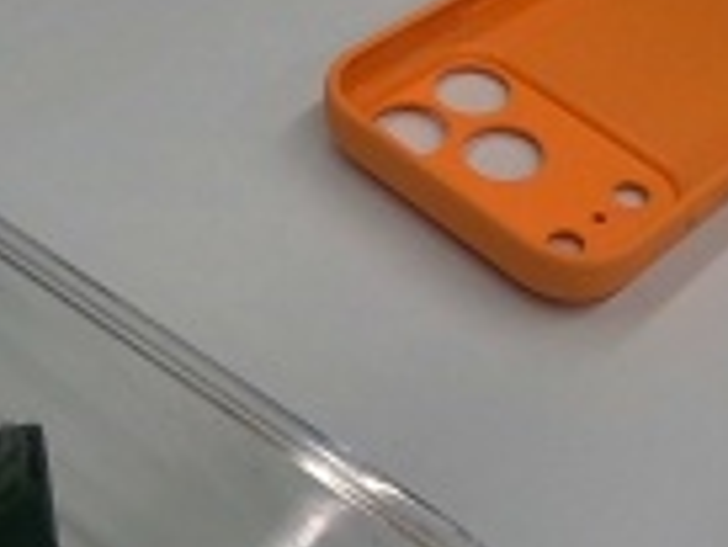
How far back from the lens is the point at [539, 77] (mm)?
About 254 mm.
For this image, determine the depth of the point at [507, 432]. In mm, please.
About 197 mm.
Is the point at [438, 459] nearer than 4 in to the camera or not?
Nope.
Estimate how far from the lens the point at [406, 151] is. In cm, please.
About 23.0 cm.
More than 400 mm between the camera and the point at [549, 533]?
Nope.
